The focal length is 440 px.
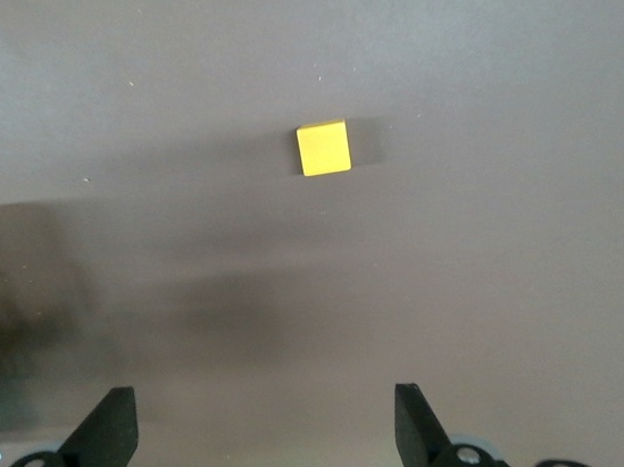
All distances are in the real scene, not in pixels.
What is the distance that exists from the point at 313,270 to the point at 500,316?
23.8 centimetres

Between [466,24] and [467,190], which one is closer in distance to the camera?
[466,24]

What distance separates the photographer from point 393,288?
1.800 ft

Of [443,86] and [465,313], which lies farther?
[465,313]

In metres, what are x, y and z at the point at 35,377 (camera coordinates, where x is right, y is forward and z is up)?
(-0.415, 0.639, -0.217)

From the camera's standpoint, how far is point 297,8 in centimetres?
45.4

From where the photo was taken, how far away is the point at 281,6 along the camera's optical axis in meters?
0.454

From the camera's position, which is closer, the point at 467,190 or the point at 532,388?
the point at 467,190

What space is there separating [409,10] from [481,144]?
6.29 inches

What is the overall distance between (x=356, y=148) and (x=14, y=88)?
16.09 inches

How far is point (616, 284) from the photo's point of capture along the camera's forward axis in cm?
52.5

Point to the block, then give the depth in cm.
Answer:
(322,148), 46.0 cm

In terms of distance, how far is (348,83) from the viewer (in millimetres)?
475

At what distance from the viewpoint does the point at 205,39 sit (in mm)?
470

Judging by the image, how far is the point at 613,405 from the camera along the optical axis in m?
0.578

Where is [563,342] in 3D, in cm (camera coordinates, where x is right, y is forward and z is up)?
(31.2, 55.5, -13.6)

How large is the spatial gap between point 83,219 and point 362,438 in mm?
483

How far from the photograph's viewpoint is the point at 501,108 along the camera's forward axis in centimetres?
47.1
